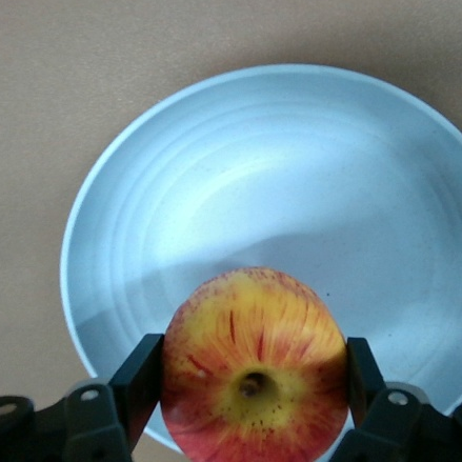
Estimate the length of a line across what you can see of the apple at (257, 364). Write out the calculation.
Real size ≈ 6.1 cm
Opposite edges: (162, 364), (345, 364)
Size in the image = 345 − 162 = 183 px
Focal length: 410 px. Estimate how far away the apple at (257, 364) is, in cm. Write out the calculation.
Distance from the camera = focal length × real size / size in the image = 410 × 6.1 / 183 = 13.7 cm
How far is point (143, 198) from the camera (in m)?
0.183
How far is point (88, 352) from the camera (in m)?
0.185
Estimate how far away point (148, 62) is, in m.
0.174
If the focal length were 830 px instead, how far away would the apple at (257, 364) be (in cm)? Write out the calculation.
Distance from the camera = focal length × real size / size in the image = 830 × 6.1 / 183 = 27.7 cm
